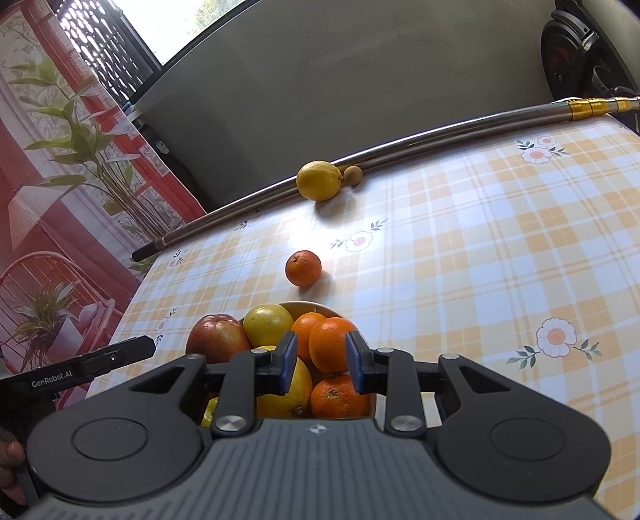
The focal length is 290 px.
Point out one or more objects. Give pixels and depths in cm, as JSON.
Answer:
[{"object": "worktop", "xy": [480, 260], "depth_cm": 22.6}, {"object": "bowl", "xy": [320, 307], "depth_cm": 24.2}]

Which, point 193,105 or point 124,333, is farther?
point 193,105

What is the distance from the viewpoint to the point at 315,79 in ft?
3.916

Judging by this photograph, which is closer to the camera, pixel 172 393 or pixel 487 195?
pixel 172 393

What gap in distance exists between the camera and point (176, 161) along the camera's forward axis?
153.0 cm

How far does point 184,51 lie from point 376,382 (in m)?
1.802

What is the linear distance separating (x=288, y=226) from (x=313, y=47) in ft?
3.667

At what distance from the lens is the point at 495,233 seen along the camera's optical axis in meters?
0.234

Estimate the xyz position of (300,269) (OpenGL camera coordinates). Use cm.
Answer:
(-1.7, -0.5, -29.7)

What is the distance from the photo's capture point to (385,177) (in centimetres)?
38.3

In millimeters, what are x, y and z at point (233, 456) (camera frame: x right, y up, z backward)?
(-16, -36, -46)

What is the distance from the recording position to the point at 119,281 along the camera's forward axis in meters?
0.828

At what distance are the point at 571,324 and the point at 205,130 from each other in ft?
5.717

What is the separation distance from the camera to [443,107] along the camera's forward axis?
1158 millimetres

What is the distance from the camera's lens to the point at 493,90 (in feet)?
3.328

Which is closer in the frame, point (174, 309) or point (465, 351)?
point (465, 351)

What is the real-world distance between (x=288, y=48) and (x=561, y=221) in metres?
1.340

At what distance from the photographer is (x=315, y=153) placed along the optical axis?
1.490 meters
